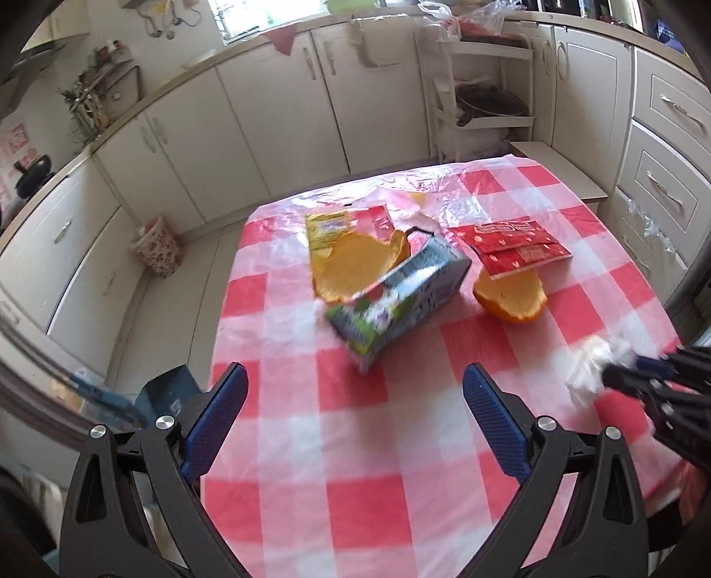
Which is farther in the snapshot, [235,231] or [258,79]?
[235,231]

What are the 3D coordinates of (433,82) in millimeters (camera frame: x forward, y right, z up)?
(795, 298, 783)

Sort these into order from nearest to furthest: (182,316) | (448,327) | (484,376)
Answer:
1. (484,376)
2. (448,327)
3. (182,316)

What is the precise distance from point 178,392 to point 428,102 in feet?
4.646

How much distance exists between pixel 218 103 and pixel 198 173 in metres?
0.338

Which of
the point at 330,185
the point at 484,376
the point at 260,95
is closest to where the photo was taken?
the point at 484,376

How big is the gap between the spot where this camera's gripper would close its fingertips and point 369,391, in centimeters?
9.1

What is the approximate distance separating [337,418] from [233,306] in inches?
7.02

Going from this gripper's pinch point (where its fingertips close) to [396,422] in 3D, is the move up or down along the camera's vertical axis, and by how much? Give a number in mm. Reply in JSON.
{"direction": "down", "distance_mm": 65}

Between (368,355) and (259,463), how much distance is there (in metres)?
0.129

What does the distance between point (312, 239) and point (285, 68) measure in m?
0.907

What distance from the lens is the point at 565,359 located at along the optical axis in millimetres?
179

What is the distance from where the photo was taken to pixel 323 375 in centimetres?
22.4

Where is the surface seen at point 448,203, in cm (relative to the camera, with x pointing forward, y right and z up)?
(33.2, 12.2, 11.2)

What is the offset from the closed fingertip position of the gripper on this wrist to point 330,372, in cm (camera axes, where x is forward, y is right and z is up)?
(9.5, -2.0, -3.6)

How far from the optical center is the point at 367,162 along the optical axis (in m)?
1.110

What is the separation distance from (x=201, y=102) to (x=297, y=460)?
3.920 feet

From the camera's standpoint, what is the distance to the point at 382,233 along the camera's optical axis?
29.3 cm

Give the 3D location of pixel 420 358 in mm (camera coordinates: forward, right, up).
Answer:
(217, 54, -57)

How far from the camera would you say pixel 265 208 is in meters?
0.412

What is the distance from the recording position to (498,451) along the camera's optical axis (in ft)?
0.232

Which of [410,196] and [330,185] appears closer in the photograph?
[410,196]

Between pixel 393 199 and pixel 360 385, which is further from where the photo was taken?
pixel 393 199

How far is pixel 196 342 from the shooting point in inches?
33.75

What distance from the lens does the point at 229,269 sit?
3.480ft

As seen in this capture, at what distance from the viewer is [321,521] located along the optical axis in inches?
5.63

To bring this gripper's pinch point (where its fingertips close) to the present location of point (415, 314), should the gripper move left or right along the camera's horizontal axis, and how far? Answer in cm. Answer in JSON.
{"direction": "right", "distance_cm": 4.8}
